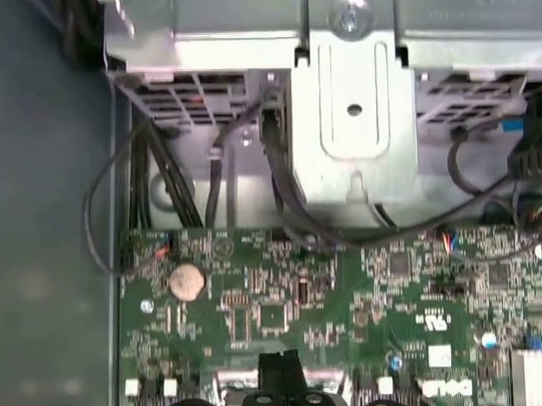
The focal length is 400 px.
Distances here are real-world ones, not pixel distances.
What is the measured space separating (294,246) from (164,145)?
0.10 meters

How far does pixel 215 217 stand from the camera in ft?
0.81

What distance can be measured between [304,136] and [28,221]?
0.11 m

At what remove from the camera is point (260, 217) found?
0.804 ft

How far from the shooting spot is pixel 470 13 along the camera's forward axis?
0.16m

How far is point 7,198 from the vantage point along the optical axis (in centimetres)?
13.1

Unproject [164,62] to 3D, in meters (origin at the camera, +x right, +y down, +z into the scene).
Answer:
(-0.042, -0.056, 0.155)

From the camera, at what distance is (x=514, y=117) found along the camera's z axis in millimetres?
223

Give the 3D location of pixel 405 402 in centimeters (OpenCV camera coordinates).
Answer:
(7.4, 11.0, 21.9)

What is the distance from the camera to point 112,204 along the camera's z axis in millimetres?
221

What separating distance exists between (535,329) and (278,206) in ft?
0.57

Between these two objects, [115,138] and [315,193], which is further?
[115,138]

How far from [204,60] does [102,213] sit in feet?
0.34

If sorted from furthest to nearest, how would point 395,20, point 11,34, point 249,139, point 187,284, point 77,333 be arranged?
point 249,139
point 187,284
point 77,333
point 395,20
point 11,34

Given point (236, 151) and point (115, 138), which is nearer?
point (115, 138)

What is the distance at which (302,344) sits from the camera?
227 millimetres

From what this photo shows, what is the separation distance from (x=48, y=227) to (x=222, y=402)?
0.450 ft

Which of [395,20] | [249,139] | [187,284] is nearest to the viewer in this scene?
[395,20]

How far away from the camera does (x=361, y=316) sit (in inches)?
8.99

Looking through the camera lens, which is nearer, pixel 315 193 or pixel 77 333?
pixel 315 193

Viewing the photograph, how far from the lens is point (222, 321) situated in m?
0.23

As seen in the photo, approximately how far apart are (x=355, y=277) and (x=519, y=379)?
0.11 meters

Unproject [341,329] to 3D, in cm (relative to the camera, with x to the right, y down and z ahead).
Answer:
(4.1, 7.3, 22.8)
